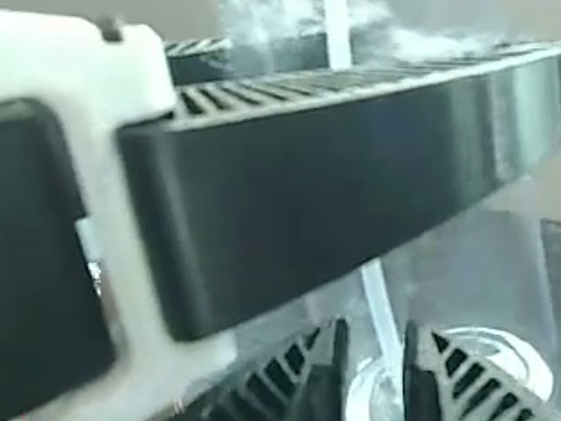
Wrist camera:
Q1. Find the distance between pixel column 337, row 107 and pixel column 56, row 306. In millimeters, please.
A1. Roughly 34 mm.

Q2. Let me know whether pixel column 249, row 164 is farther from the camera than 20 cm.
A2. No

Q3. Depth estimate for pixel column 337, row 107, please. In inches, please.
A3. Depth: 3.3 in.

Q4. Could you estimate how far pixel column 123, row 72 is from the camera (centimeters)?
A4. Close to 8.0 cm.

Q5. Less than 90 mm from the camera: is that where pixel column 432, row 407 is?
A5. No

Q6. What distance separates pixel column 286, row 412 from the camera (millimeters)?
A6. That's 109 mm.

